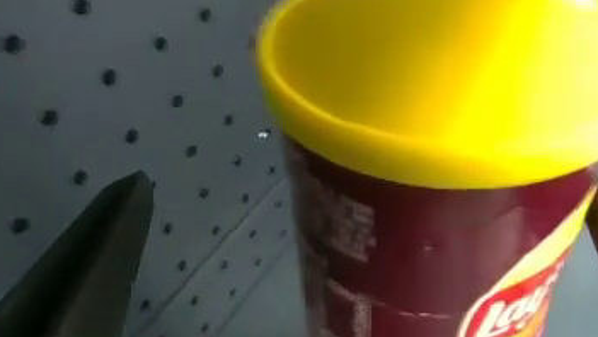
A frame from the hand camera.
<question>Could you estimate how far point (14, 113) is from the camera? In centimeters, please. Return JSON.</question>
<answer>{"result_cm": 18.2}</answer>
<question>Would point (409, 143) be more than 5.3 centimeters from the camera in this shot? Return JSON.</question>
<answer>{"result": true}</answer>
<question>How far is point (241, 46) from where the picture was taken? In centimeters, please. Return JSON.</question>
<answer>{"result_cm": 26.5}</answer>
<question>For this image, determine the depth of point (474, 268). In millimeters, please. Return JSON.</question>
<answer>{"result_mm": 95}</answer>
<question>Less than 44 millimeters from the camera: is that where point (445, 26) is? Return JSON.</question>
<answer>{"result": false}</answer>
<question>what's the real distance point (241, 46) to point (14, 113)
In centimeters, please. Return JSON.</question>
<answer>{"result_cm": 11.1}</answer>
